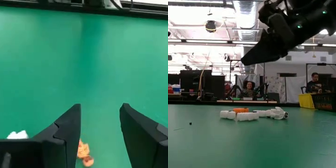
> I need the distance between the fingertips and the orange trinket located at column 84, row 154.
around 3.9 inches
